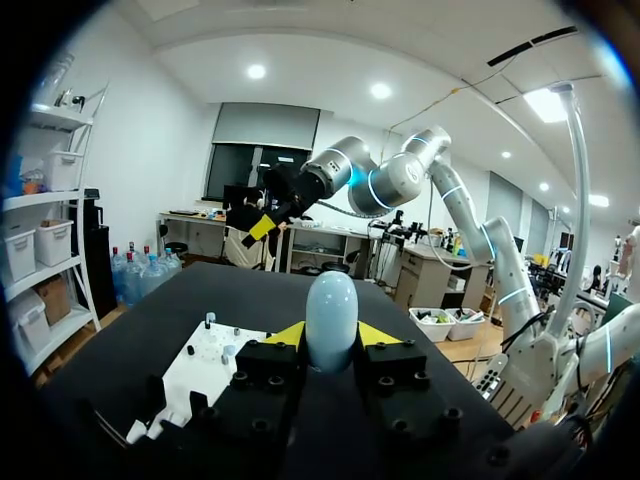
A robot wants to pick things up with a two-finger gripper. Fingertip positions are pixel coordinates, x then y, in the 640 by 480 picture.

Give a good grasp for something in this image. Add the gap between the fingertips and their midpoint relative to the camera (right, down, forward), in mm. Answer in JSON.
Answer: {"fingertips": [[203, 318], [218, 333]], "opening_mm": 58, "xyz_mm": [-218, 148, 319]}

